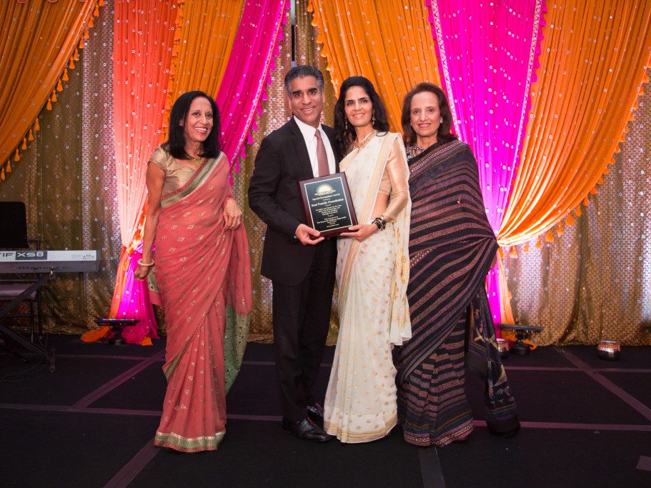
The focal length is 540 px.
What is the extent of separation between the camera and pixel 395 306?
8.05 feet

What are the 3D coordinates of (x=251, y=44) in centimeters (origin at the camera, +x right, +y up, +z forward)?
(-62, 168, 456)

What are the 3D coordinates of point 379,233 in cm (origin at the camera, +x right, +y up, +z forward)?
(24, 5, 242)

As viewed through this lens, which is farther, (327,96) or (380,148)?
(327,96)

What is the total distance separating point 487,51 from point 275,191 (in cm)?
272

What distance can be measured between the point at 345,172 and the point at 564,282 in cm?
288

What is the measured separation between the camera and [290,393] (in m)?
2.53

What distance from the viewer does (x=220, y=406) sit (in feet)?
8.40

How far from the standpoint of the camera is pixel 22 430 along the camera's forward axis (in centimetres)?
266

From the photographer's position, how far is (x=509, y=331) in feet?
14.1

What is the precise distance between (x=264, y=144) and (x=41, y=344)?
280cm

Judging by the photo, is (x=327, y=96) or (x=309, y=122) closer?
(x=309, y=122)

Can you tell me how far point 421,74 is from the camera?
437 cm

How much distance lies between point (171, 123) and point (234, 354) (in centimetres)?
117

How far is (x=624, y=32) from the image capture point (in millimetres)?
4268

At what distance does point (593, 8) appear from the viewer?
14.0 ft

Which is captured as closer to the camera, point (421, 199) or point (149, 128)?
point (421, 199)

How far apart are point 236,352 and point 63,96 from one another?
344 centimetres

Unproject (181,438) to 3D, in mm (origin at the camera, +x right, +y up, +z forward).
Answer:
(-637, -859, 2396)

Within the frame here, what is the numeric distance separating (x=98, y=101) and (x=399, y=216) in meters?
3.58

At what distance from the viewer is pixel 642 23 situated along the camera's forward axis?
13.9 feet
